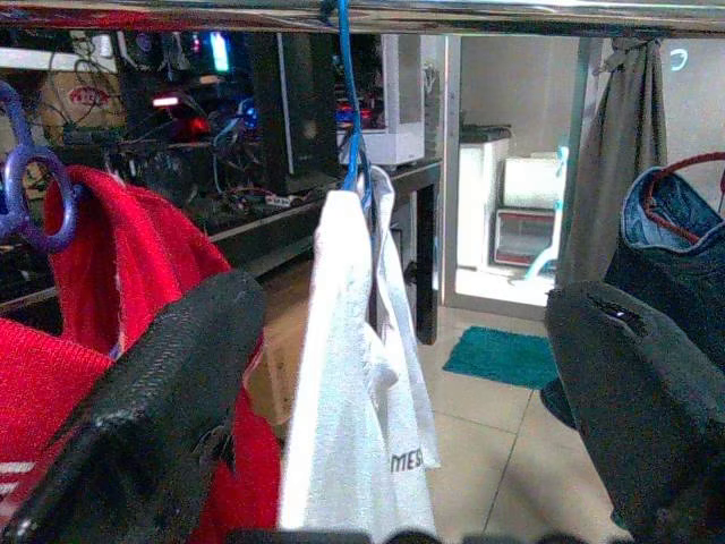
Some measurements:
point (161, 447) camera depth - 63 millimetres
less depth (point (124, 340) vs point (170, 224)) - point (124, 340)
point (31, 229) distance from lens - 193 millimetres
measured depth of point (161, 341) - 70 millimetres
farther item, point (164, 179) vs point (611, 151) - point (611, 151)
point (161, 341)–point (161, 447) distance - 15 millimetres
